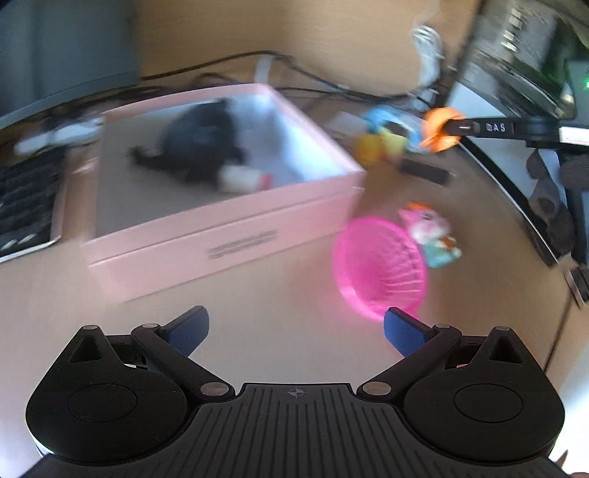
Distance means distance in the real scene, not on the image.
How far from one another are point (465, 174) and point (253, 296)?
393mm

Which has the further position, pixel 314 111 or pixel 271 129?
pixel 314 111

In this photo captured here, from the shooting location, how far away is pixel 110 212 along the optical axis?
214 millimetres

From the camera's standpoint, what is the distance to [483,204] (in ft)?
1.114

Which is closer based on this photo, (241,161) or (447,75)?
(241,161)

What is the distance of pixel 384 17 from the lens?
339 mm

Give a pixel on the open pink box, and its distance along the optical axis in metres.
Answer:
(221, 235), 0.172 metres

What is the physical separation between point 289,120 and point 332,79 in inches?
9.51

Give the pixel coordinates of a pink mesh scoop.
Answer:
(380,268)

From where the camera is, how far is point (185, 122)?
21.3cm

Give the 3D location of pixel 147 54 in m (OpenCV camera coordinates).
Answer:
(-0.217, -0.276, 0.288)

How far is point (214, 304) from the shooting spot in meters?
0.188

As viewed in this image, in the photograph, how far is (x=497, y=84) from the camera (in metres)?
0.388

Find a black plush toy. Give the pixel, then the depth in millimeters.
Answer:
[198,143], 209 millimeters

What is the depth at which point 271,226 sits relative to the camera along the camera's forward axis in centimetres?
19.1

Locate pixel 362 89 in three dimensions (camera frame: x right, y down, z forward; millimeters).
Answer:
(127, -291, 453)

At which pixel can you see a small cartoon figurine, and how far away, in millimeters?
(431, 235), 226 millimeters

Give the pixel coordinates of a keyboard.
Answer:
(25, 198)

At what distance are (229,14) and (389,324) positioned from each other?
42.8 centimetres

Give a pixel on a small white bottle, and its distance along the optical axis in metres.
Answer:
[242, 180], 0.241 metres

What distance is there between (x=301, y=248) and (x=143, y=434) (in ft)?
0.649

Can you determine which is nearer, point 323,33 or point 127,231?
point 127,231

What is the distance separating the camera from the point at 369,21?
13.50 inches
